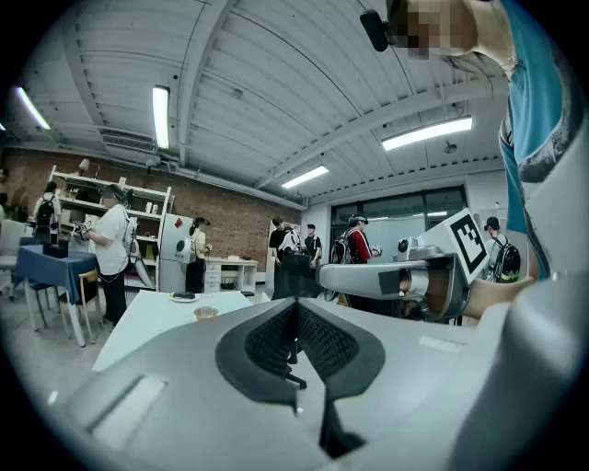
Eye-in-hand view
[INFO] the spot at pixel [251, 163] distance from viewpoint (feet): 9
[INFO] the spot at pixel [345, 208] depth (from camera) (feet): 13
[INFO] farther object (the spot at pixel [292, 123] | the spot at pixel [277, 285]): spot at pixel [292, 123]
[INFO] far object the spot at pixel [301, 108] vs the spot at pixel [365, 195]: spot at pixel [365, 195]
